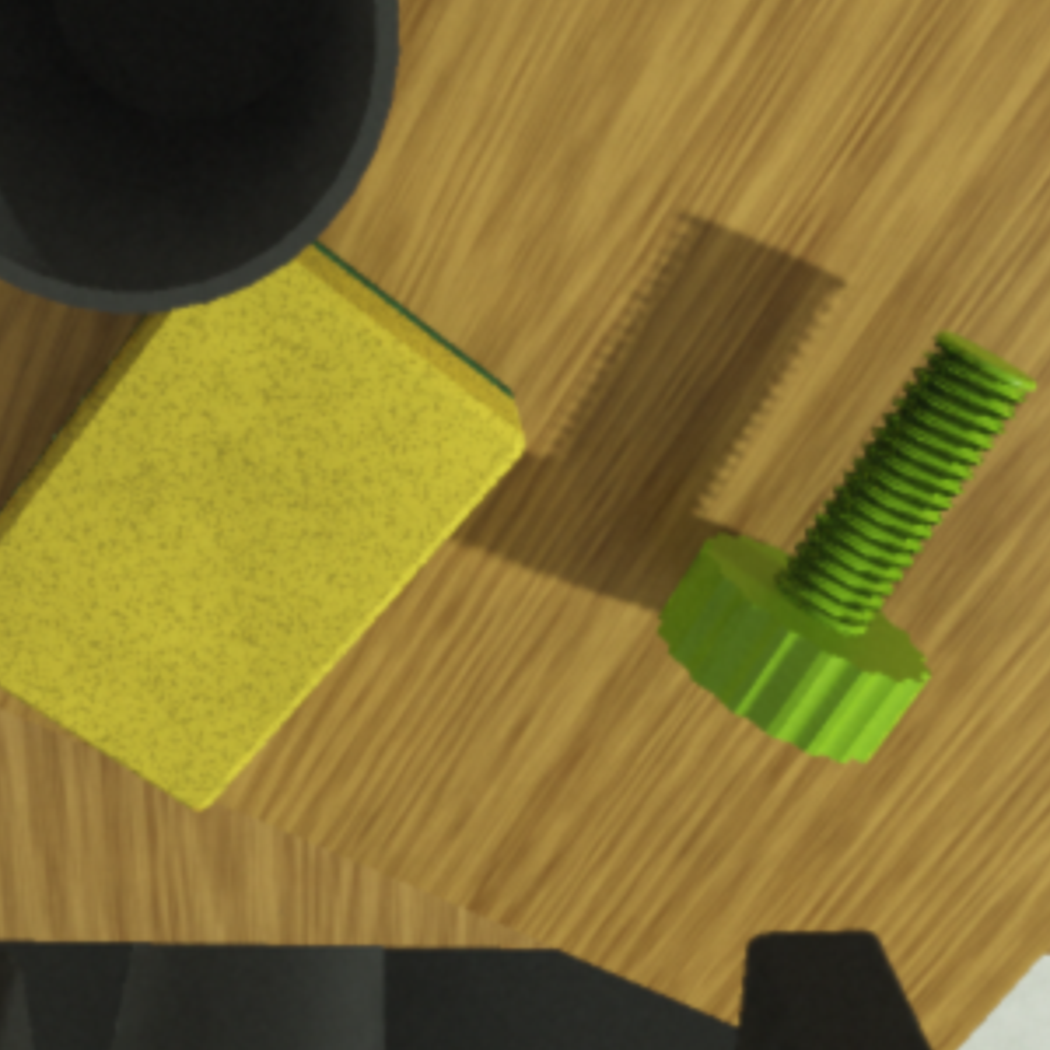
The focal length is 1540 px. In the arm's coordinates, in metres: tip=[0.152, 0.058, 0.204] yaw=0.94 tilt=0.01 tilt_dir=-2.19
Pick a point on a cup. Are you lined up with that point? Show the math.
Cup: pixel (117, 78)
Going straight down, the gripper lands at: (380, 376)
Gap right in the picture: about -0.045 m
Gap up in the picture: about 0.048 m
Picture right, in the arm's axes = (cos(yaw), sin(yaw)) = (cos(0.94), sin(0.94)) = (0.590, 0.808)
Picture up, in the arm's axes = (-sin(yaw), cos(yaw)) = (-0.808, 0.590)
Move = gap right * picture right + gap up * picture up = -0.045 * (0.590, 0.808) + 0.048 * (-0.808, 0.590) = (-0.065, -0.008) m
Goal = tip + move = (0.152, 0.058) + (-0.065, -0.008) = (0.087, 0.050) m
Distance to move = sqrt((-0.065)^2 + (-0.008)^2) = 0.065 m
Lined up (within 0.02 m)? 0.065 >= 0.02, so no
